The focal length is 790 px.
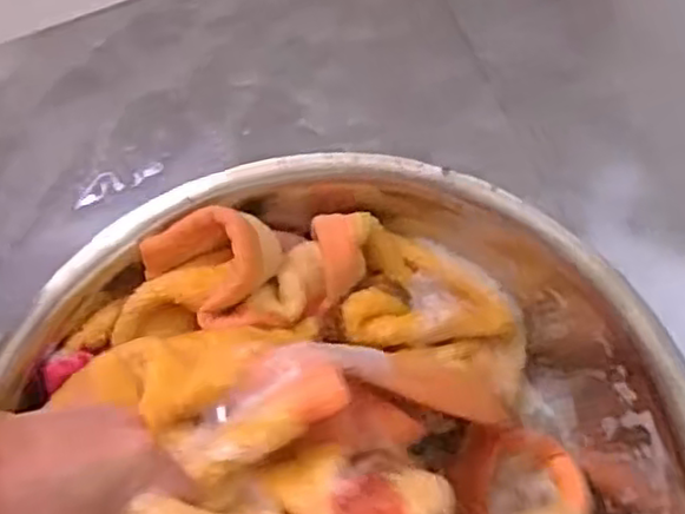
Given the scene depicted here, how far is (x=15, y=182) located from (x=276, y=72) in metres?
0.314

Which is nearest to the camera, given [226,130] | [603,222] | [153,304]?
[153,304]

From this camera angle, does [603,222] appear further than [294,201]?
Yes

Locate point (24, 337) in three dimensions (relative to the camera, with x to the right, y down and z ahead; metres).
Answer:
(-0.259, 0.064, 0.658)

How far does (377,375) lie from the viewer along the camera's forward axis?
55.3cm

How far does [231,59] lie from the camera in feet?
2.932

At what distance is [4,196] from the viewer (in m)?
0.876

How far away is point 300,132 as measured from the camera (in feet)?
2.952

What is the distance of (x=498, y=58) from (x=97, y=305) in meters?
0.499

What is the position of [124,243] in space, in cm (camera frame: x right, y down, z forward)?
(-18.4, -1.3, 67.1)

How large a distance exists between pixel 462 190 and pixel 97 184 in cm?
43.1

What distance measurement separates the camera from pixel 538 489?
27.39 inches

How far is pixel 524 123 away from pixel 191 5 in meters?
0.431

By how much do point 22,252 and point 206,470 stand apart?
48.9 cm

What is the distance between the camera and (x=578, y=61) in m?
0.828

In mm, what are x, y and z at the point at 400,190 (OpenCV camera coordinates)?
(51, -59, 685)

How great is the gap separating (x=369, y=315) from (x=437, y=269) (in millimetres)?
89

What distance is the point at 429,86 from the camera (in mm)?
885

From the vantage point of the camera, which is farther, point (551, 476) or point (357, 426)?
point (551, 476)

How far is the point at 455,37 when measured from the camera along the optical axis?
883mm

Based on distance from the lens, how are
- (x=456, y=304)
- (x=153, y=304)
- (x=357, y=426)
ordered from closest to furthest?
1. (x=357, y=426)
2. (x=153, y=304)
3. (x=456, y=304)

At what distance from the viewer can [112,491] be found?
0.423 meters
